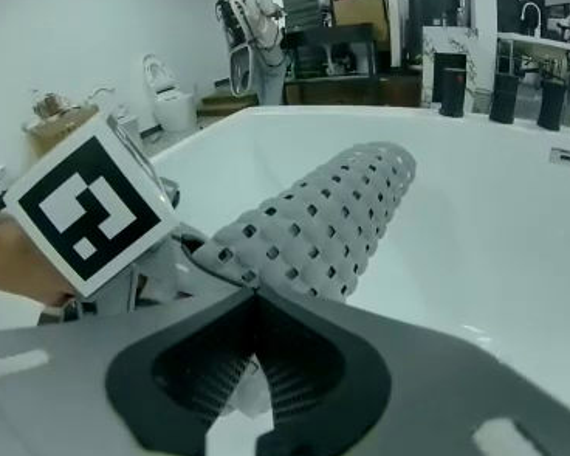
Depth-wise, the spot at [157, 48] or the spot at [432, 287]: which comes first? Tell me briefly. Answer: Looks like the spot at [432, 287].
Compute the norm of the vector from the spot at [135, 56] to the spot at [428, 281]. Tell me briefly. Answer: 3.377 m
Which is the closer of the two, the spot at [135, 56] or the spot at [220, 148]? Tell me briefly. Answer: Going with the spot at [220, 148].
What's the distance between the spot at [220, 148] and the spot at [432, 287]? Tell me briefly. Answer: ~0.579 m
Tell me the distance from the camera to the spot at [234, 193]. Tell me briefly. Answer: Somewhere near 0.509 m.
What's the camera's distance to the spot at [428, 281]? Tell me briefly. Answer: Approximately 0.523 m.
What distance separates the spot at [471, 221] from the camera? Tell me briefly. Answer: Looks like 0.425 m.
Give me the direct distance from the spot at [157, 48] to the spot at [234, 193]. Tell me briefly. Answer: That's roughly 3.161 m.
